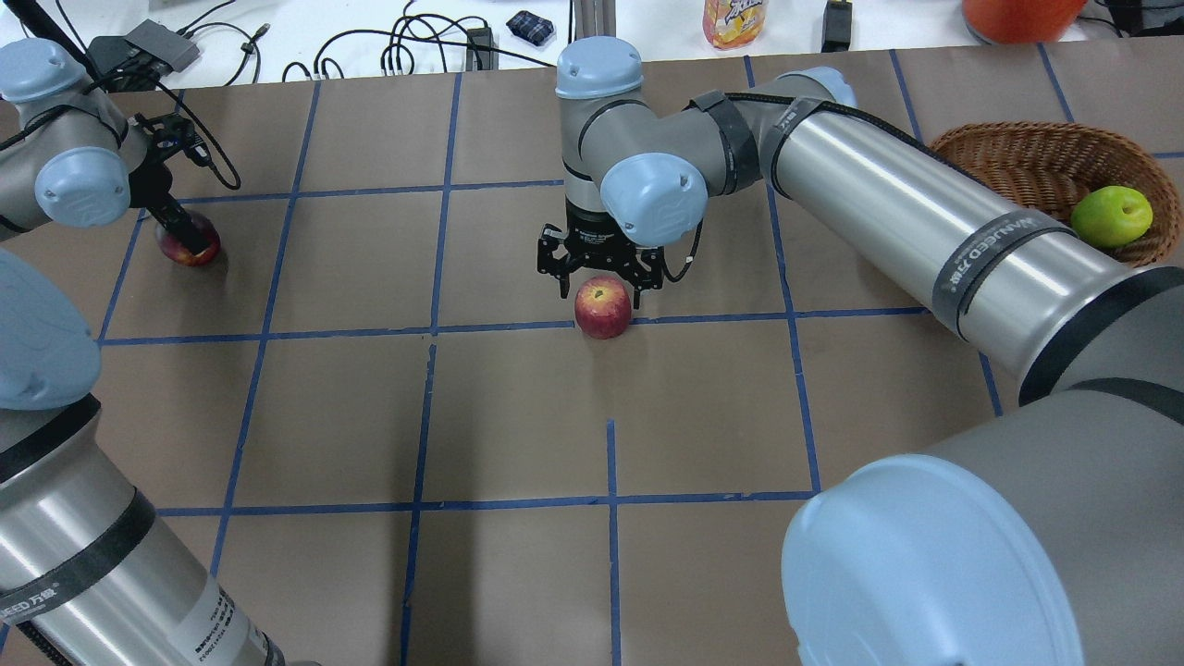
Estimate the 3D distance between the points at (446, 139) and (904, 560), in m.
0.97
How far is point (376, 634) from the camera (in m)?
0.74
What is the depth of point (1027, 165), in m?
0.92
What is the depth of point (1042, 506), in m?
0.21
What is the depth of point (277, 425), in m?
0.85
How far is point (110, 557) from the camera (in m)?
0.39
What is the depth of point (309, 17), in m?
1.29
